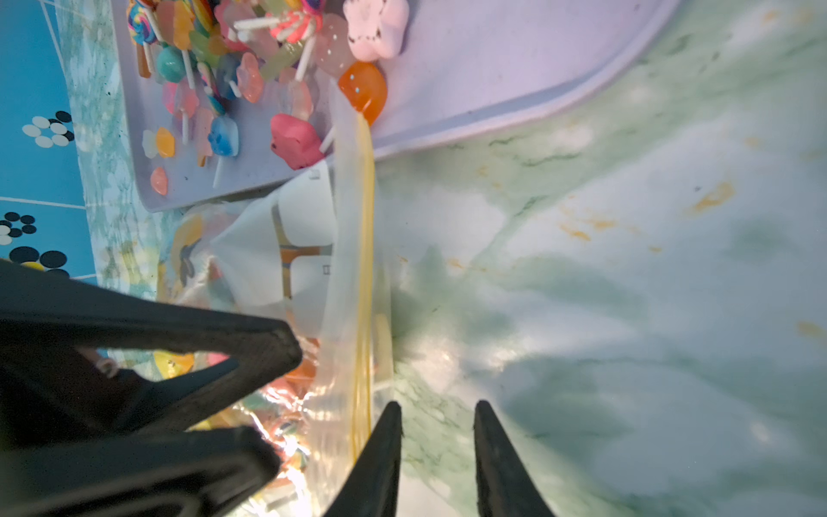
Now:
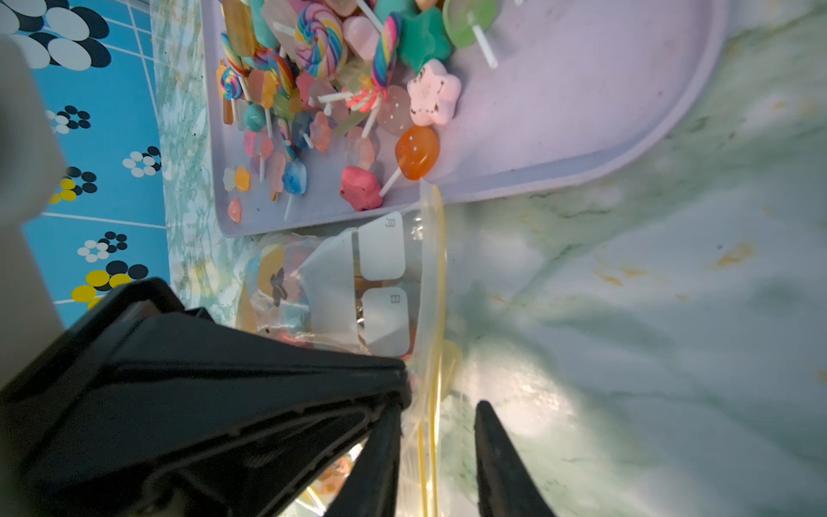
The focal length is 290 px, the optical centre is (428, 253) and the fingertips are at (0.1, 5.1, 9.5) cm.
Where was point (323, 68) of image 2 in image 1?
out of view
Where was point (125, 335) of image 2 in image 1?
out of view
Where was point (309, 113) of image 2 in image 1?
[236, 55]
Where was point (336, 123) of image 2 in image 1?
[262, 60]
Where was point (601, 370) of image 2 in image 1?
[567, 337]
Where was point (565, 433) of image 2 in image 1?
[528, 408]
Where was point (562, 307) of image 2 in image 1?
[525, 269]
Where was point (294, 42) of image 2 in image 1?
out of view
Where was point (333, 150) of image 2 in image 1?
[267, 100]
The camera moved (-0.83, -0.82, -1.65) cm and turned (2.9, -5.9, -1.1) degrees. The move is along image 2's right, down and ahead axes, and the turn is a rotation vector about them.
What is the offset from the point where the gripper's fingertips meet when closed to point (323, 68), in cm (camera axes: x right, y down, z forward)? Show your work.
Match in image 1: out of view, so can't triangulate
Depth ≈ 13.9 cm
Right of the camera ≈ -5.1 cm
Down from the camera ≈ -8.3 cm
Offset = (right, down, depth) - fingertips = (-5.1, -8.3, 13.9) - (0.1, 5.1, 9.5) = (-5.2, -13.4, 4.4) cm
Is that point where the fingertips would close? no
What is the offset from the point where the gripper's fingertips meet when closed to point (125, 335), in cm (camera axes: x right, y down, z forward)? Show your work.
Match in image 1: out of view, so can't triangulate
Depth ≈ 8.7 cm
Right of the camera ≈ -9.1 cm
Down from the camera ≈ 2.3 cm
Offset = (right, down, depth) - fingertips = (-9.1, 2.3, 8.7) - (0.1, 5.1, 9.5) = (-9.2, -2.8, -0.8) cm
Is that point where the fingertips would close? no
